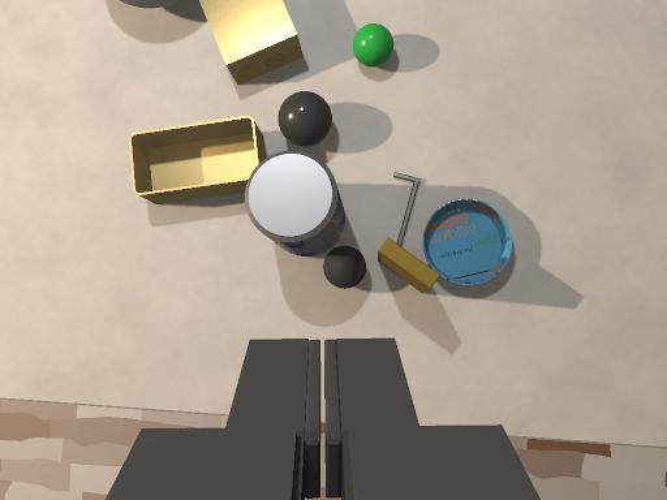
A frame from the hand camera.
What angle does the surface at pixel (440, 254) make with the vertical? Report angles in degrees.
90 deg.
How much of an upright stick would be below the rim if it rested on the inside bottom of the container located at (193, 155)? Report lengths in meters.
0.04 meters.
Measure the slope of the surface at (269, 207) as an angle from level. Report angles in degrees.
0 deg.
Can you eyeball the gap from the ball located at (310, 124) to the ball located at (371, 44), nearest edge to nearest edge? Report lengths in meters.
0.05 meters.
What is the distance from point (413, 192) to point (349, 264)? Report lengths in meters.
0.10 meters.
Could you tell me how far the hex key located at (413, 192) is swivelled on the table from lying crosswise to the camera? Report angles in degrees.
74 deg.
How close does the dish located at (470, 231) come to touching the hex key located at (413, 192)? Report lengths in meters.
0.02 meters.
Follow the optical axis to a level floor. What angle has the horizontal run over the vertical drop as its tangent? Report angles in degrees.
8 deg.
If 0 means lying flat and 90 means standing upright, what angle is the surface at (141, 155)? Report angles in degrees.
90 deg.
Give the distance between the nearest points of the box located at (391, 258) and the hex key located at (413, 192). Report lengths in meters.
0.01 meters.
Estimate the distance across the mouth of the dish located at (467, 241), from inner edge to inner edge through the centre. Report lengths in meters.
0.08 meters.
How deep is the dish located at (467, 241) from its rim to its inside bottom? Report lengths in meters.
0.02 meters.
